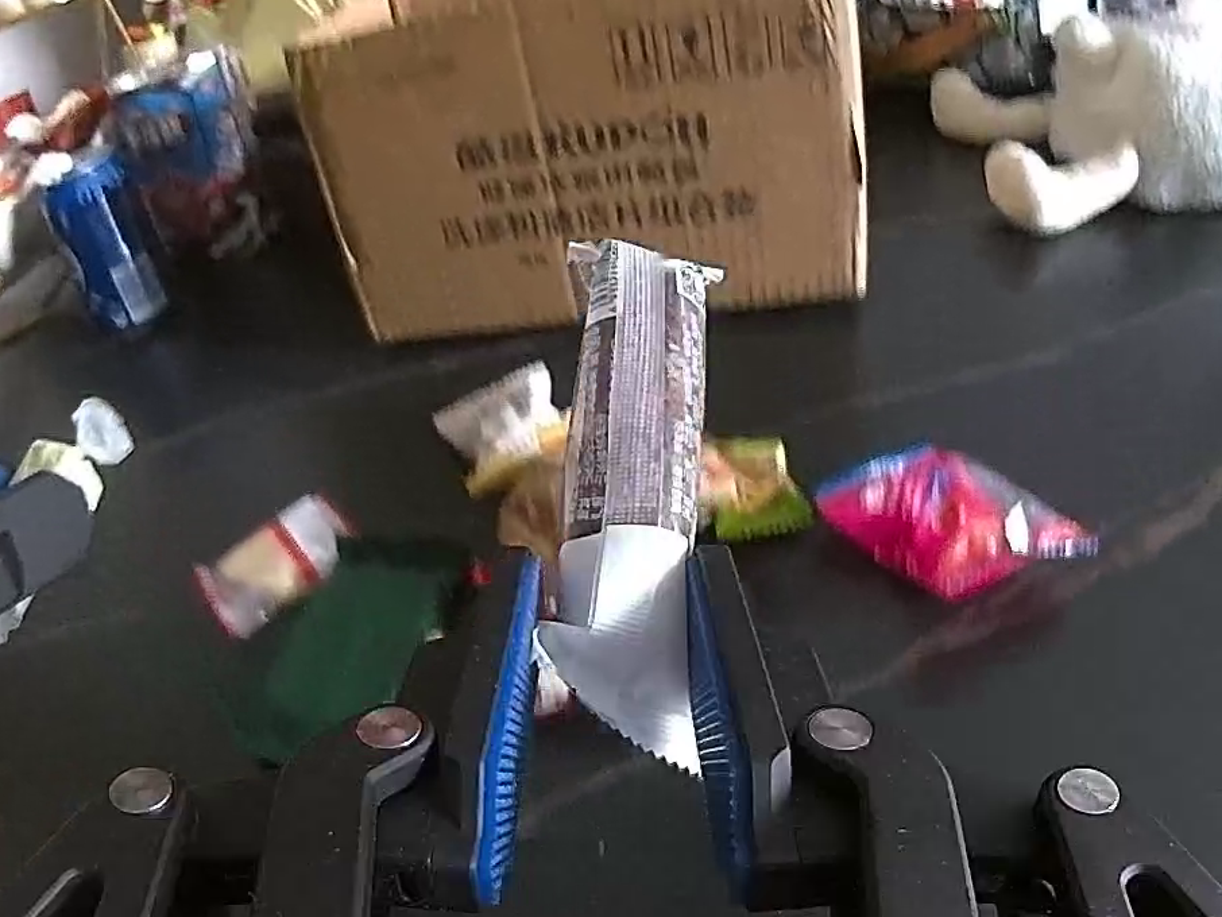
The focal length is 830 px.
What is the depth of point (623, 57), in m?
0.305
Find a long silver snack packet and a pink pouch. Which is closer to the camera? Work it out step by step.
Long silver snack packet: pixel (617, 643), depth ~ 11.6 cm
Pink pouch: pixel (932, 515), depth ~ 22.6 cm
Comparison: 11.6 < 22.6
Answer: long silver snack packet
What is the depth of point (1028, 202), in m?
0.373
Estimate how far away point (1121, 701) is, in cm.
18.6
